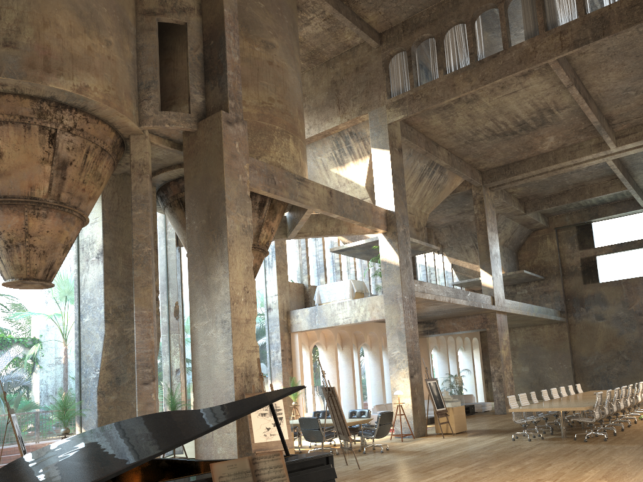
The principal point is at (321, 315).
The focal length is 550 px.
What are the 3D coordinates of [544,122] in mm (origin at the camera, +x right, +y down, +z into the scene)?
(7112, -6149, 17582)

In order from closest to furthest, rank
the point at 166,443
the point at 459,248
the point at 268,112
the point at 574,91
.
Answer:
the point at 166,443 < the point at 268,112 < the point at 574,91 < the point at 459,248

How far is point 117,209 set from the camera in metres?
11.8

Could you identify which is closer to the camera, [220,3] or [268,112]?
[220,3]

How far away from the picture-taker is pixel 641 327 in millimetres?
26165

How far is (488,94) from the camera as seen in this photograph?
51.0ft

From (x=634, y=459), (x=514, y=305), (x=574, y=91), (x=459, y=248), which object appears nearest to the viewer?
(x=634, y=459)

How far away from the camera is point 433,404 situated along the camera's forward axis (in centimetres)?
1439

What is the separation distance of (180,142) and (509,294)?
23172mm

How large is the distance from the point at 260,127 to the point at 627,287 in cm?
2188

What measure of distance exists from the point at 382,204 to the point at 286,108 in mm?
4199

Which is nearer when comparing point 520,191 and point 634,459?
point 634,459

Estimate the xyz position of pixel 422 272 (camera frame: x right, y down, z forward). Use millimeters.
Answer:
(4814, -2050, 26361)

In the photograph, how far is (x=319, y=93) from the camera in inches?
682

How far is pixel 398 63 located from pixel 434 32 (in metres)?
1.38

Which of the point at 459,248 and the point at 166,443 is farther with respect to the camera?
the point at 459,248

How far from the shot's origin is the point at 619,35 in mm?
13168

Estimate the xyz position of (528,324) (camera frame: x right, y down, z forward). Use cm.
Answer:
(1042, 43, 2778)

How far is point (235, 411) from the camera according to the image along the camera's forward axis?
2.53 meters

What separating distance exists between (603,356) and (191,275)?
2376cm

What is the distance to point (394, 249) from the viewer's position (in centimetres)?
1532

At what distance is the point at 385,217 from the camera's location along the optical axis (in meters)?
15.4

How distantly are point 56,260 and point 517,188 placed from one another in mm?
19821
